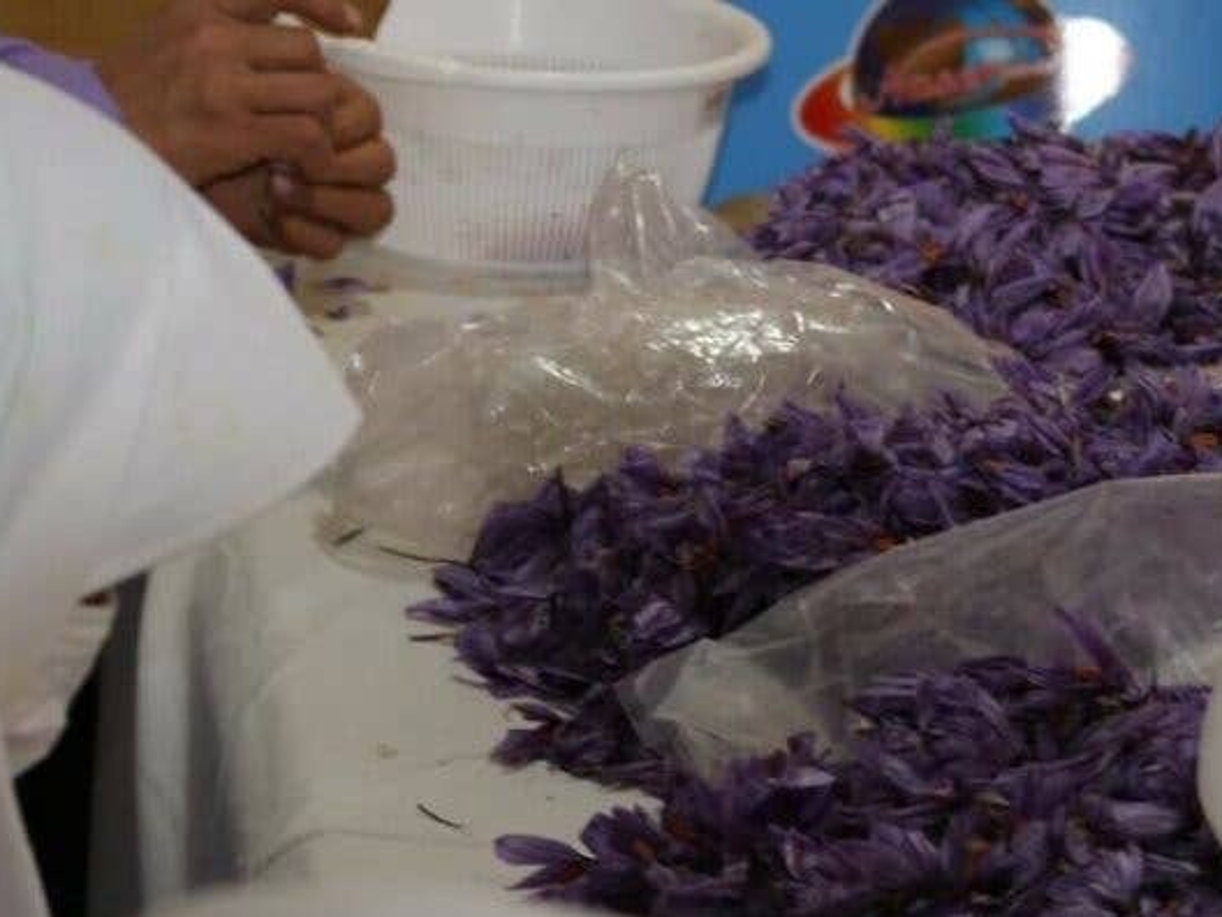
The depth at the clear plastic bag at 626,371 is 216 centimetres.
